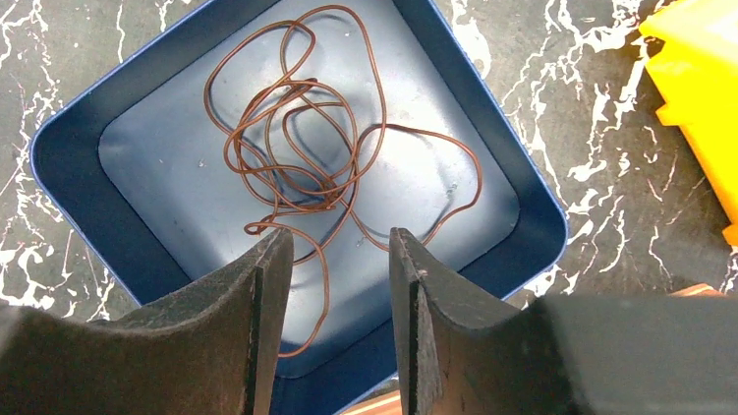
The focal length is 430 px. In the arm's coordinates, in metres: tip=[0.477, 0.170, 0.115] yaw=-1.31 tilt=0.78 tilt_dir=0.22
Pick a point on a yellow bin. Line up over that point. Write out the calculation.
Yellow bin: pixel (710, 69)
Spot straight below the gripper: (337, 202)
Gap right in the image ≈ 0.178 m
Gap up in the image ≈ 0.067 m
Image right, in the arm's axes = (cos(yaw), sin(yaw)) = (cos(-1.31), sin(-1.31)) = (0.258, -0.966)
Image up, in the arm's axes = (-sin(yaw), cos(yaw)) = (0.966, 0.258)
Move = gap right × image right + gap up × image up = 0.178 × (0.258, -0.966) + 0.067 × (0.966, 0.258) = (0.111, -0.155) m
Goal = tip + move = (0.477, 0.170) + (0.111, -0.155) = (0.588, 0.015) m
Length of the move = √(0.111² + (-0.155)²) = 0.191 m
Lined up already (within 0.02 m)? 0.191 ≥ 0.02, so no
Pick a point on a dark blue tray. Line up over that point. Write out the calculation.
Dark blue tray: pixel (138, 181)
Spot straight below the gripper: (337, 202)
Gap right in the image ≈ -0.111 m
Gap up in the image ≈ 0.013 m
Image right, in the arm's axes = (cos(yaw), sin(yaw)) = (cos(-1.31), sin(-1.31)) = (0.258, -0.966)
Image up, in the arm's axes = (-sin(yaw), cos(yaw)) = (0.966, 0.258)
Move = gap right × image right + gap up × image up = -0.111 × (0.258, -0.966) + 0.013 × (0.966, 0.258) = (-0.016, 0.111) m
Goal = tip + move = (0.477, 0.170) + (-0.016, 0.111) = (0.461, 0.281) m
Length of the move = √((-0.016)² + 0.111²) = 0.112 m
Lined up already (within 0.02 m)? 0.112 ≥ 0.02, so no
